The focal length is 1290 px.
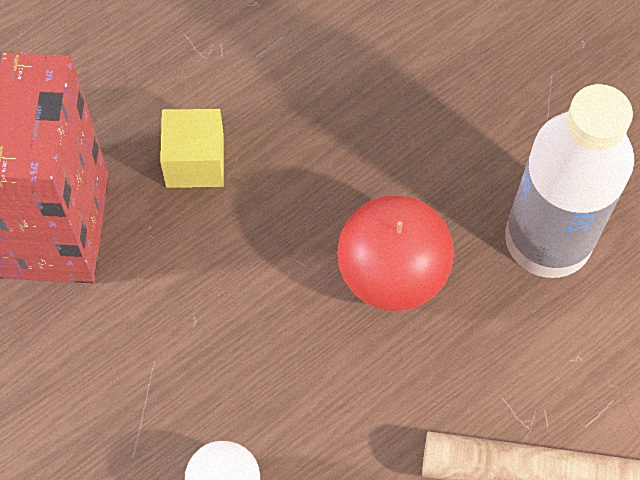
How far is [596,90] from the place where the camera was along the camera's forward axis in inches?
25.03

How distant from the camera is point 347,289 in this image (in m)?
0.754

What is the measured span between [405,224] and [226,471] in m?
0.164

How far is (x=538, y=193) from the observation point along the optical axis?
68.2 centimetres

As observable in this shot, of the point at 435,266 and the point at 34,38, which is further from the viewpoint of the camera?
the point at 34,38

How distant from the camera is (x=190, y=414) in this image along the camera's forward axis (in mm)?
723

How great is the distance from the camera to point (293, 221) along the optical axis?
2.532 ft

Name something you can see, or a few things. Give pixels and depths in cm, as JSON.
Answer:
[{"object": "bottle", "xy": [571, 183], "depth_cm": 65.7}]

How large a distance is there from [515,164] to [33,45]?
312 millimetres

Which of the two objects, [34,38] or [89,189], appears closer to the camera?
[89,189]

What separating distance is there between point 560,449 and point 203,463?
19.2 cm

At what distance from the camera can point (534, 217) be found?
70.3 cm

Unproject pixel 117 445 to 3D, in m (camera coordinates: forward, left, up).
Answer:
(0.716, 0.112, -0.114)

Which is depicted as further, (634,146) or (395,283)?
(634,146)

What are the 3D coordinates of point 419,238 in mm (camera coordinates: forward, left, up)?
(704, -54, 1)

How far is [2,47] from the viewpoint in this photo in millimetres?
819

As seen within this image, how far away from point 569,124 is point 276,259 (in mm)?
206

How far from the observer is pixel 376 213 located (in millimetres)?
712
